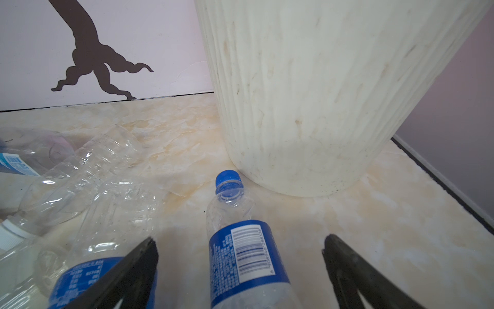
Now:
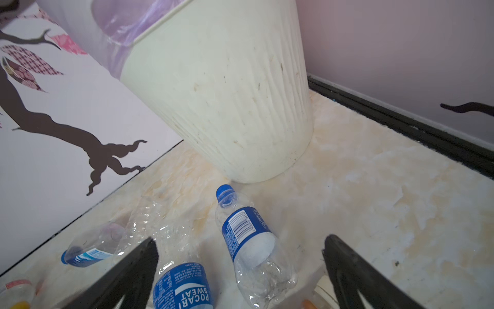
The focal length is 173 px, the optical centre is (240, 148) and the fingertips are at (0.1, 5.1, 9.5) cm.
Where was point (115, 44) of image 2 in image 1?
out of view
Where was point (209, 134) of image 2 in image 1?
[269, 89]
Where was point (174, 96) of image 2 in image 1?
out of view
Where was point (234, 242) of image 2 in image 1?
[231, 272]
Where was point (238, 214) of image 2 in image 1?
[250, 228]
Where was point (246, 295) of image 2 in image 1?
out of view
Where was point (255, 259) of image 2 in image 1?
out of view
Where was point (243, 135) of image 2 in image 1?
[317, 118]
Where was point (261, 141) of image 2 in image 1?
[329, 142]
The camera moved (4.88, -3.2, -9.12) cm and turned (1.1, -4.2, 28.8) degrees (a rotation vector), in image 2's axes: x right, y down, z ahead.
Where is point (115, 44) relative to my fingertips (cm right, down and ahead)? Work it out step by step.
In image 1: out of view, so can't triangulate
Depth by eye ≈ 15.0 cm
Right of the camera ≈ -10.8 cm
Down from the camera ≈ -8.4 cm
Offset = (right, down, depth) − fingertips = (-10.8, -8.4, 15.0) − (0.1, 5.1, 9.5) = (-10.9, -13.5, 5.5) cm
Is that point where the fingertips would close? no
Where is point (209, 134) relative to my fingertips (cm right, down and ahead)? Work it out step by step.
In image 1: (269, 89)
Lens distortion: small
Corrected for the turn = (269, 89) rotated by (-1.1, 4.2, -28.8) degrees = (250, 82)
Shift in y = 82 − 134 = -52 px
Pixels from centre = 82 − 148 = -66 px
Depth = (focal length × move down − pixels from centre × move ahead) / shift = (173 × (-3.2) − (-66) × (-9.12)) / (-52) = (-553.6 − 601.92) / (-52) = -1155.52 / (-52) = 22.2 cm
Right of the camera = (x − centre x) × depth / focal length = (209 − 240) × 22.2 / 173 = -4.0 cm
Down from the camera = (y − centre y) × depth / focal length = (134 − 148) × 22.2 / 173 = -1.8 cm
Offset = (right, down, depth) − fingertips = (-4.0, -1.8, 22.2) − (0.1, 5.1, 9.5) = (-4.1, -6.9, 12.7) cm
Is that point where the fingertips would close? no
